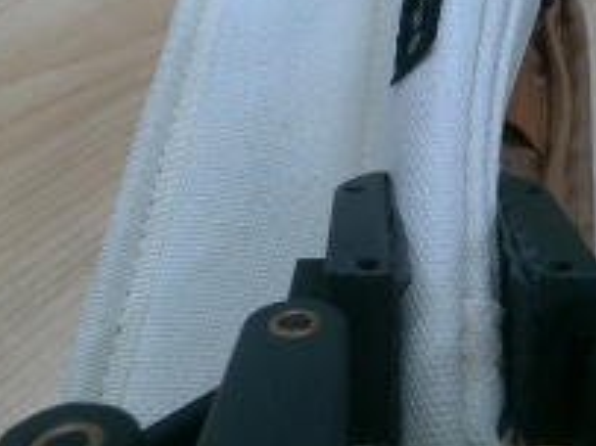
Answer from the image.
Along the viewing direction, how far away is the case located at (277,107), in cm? 18.0
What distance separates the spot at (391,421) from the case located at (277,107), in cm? 11.3
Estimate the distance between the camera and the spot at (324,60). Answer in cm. 18.5
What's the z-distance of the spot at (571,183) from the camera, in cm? 16.6
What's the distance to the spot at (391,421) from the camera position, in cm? 8.5
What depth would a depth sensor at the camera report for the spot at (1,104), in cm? 17.9
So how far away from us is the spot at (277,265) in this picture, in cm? 16.2
